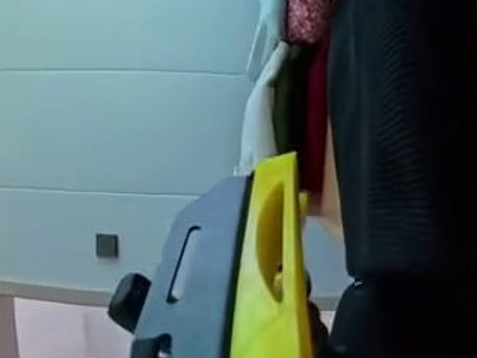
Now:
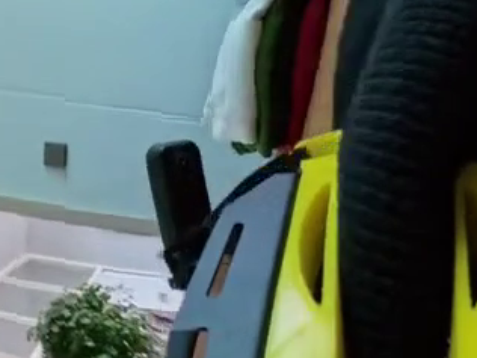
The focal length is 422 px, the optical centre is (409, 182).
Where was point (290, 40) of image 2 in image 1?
[300, 102]
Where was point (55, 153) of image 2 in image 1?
[106, 243]
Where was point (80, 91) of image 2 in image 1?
[123, 184]
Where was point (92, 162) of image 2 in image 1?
[142, 249]
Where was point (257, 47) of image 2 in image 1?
[273, 111]
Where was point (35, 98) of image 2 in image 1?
[81, 195]
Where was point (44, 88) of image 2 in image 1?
[89, 184]
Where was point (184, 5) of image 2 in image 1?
[207, 96]
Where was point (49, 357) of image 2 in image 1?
out of view
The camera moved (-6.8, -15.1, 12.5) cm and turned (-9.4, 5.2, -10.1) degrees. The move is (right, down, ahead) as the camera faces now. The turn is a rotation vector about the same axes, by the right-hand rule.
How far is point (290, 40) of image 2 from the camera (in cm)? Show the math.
In image 1: (300, 102)
Lens distortion: too large to triangulate
Estimated depth: about 101.0 cm
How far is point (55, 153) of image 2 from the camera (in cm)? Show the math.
In image 1: (106, 243)
Lens distortion: too large to triangulate
Estimated depth: about 171.3 cm
